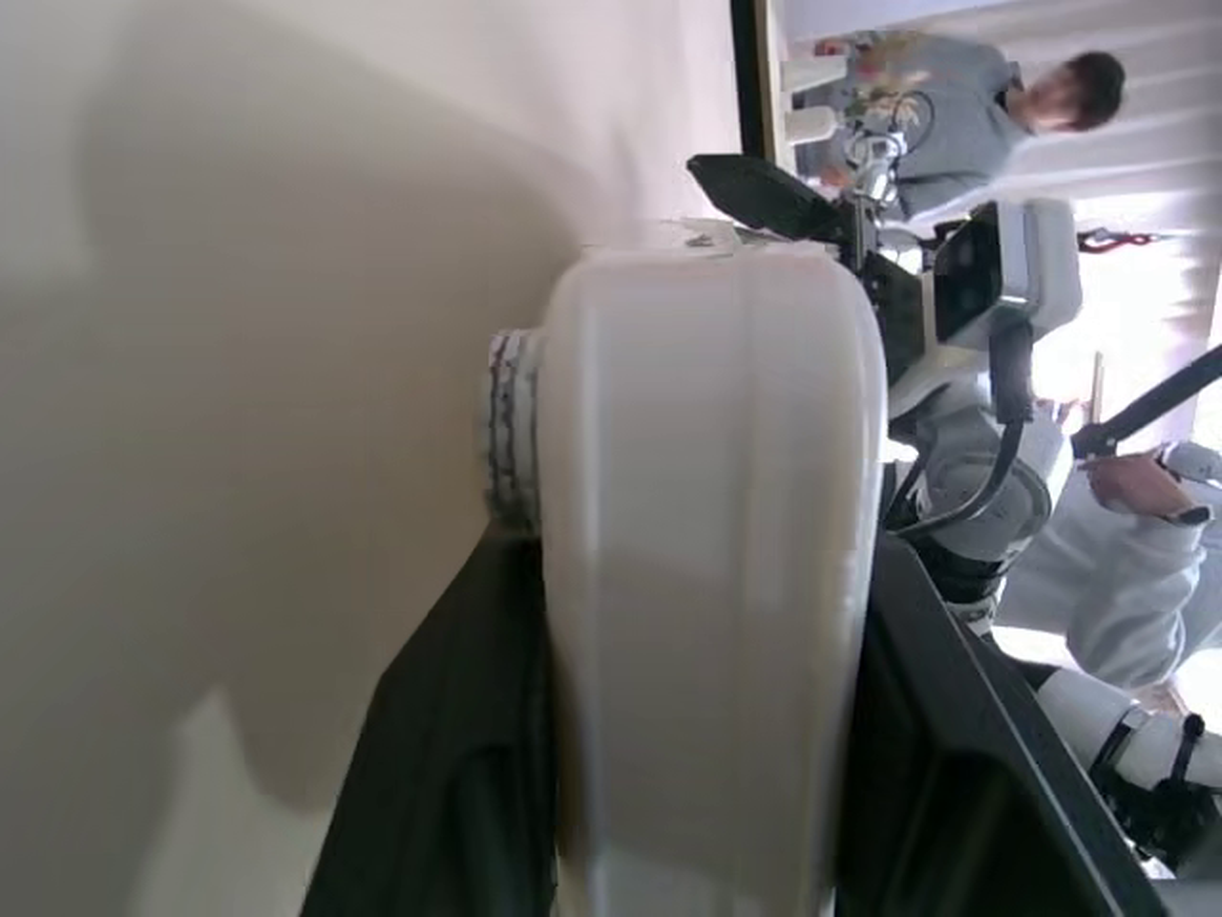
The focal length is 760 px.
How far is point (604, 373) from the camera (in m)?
0.06
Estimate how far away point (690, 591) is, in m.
0.06
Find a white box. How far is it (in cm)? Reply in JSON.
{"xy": [707, 574], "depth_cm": 6.1}
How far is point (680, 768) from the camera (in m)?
0.06
